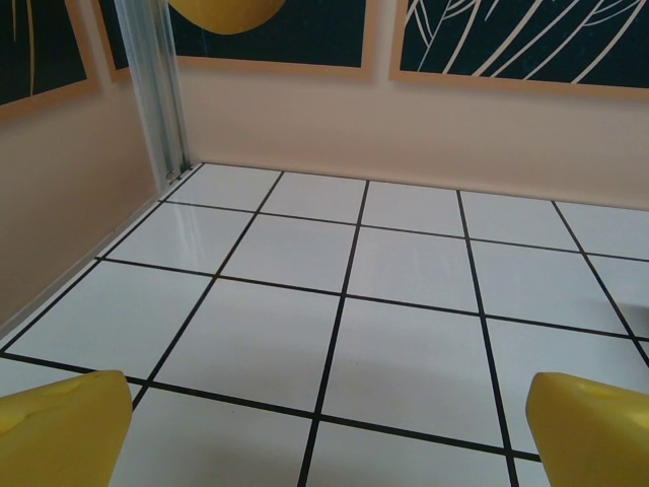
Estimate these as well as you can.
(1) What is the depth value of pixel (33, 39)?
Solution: roughly 0.318 m
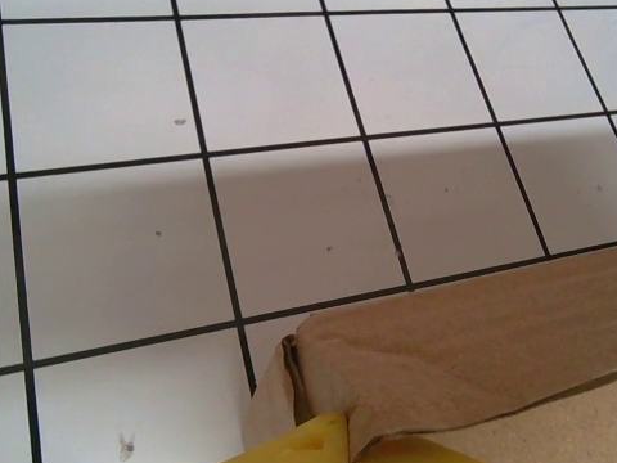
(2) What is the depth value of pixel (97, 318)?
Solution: roughly 0.254 m
